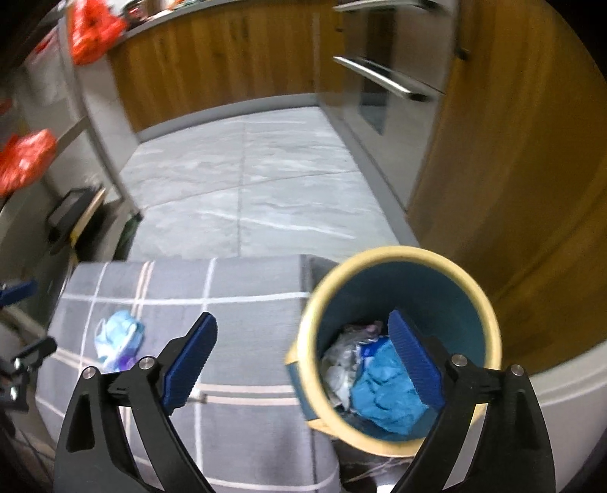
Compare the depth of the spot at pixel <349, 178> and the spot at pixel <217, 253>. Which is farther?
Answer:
The spot at pixel <349, 178>
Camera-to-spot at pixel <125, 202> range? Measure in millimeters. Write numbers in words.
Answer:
Six hundred twenty-eight millimetres
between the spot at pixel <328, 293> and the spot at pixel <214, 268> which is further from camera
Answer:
The spot at pixel <214, 268>
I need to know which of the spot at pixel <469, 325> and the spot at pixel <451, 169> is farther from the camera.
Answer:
The spot at pixel <451, 169>
